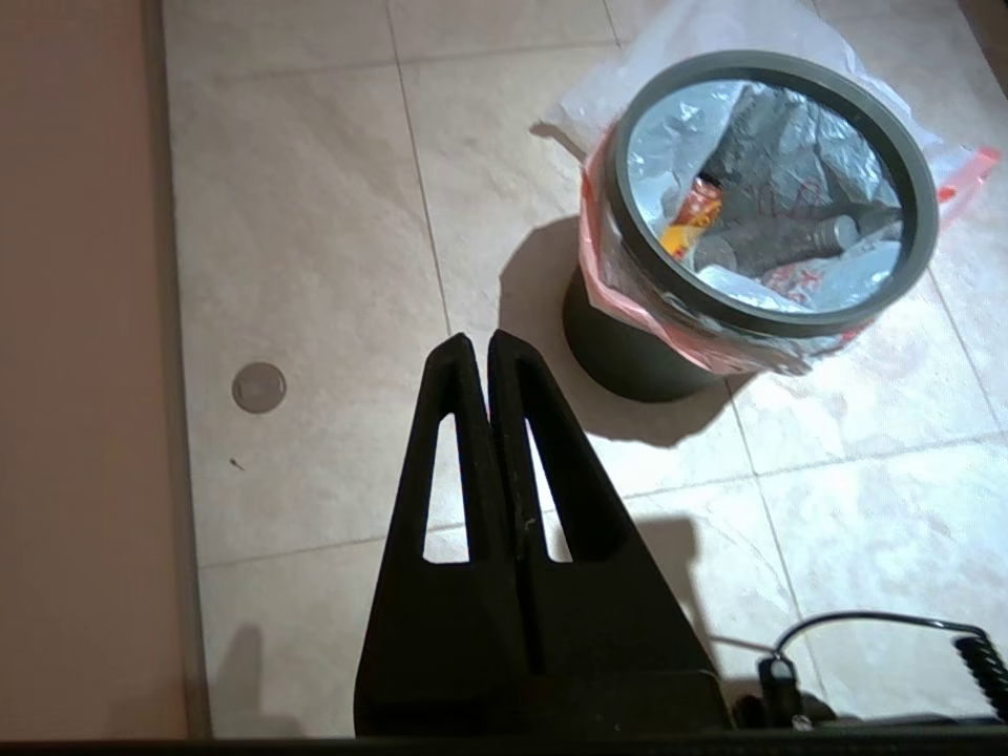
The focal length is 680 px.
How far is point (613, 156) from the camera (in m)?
0.516
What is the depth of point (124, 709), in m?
0.496
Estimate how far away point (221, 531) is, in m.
0.704
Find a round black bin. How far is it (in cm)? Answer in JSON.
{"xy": [632, 363], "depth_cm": 66.5}
